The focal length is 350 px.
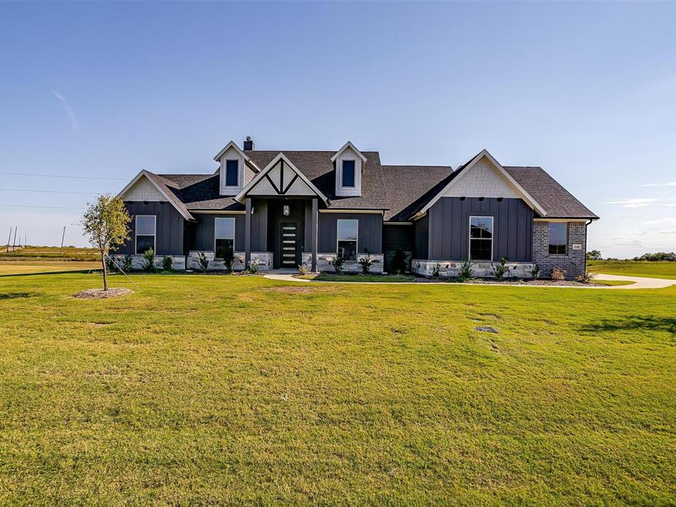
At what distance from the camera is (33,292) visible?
10046 millimetres

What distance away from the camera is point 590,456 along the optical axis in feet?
11.4

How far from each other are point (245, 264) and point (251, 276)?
288 cm

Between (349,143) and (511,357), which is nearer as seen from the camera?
(511,357)

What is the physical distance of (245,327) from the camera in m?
6.94

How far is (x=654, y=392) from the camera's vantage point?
184 inches

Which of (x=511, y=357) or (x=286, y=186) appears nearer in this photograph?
(x=511, y=357)

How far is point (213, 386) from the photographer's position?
4.54m

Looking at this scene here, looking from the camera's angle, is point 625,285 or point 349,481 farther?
point 625,285

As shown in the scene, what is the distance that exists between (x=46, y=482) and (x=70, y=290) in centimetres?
940

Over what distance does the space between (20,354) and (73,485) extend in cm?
351

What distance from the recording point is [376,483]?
10.0 feet

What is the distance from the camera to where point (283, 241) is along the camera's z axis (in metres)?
20.6

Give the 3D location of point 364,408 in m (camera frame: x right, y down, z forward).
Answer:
(0.32, 1.84, 4.16)

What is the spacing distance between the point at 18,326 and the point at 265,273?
1192 cm

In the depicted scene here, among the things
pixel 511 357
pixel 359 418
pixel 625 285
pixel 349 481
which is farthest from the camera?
pixel 625 285

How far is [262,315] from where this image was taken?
786 cm

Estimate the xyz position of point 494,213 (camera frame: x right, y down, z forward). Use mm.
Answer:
(7821, -1999, 17556)

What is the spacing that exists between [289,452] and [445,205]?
15.9 metres

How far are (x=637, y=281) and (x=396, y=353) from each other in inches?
757

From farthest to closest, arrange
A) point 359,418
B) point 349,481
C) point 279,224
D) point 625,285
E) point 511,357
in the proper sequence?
point 279,224 → point 625,285 → point 511,357 → point 359,418 → point 349,481

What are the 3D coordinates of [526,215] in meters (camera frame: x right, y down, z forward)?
(9.45, -1.89, 17.60)

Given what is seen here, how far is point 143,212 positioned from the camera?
19305 millimetres
